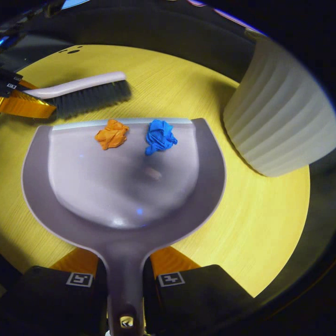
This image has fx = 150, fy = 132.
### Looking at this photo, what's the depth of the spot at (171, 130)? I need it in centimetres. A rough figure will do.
18 centimetres, roughly.

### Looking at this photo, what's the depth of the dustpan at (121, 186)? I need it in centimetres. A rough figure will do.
16 centimetres, roughly.

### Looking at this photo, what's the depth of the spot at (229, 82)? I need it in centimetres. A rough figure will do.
37 centimetres, roughly.

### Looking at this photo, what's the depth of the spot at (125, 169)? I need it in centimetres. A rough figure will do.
17 centimetres, roughly.

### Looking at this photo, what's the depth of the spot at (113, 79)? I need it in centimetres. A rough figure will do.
18 centimetres, roughly.

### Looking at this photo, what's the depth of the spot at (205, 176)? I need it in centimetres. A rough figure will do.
17 centimetres, roughly.

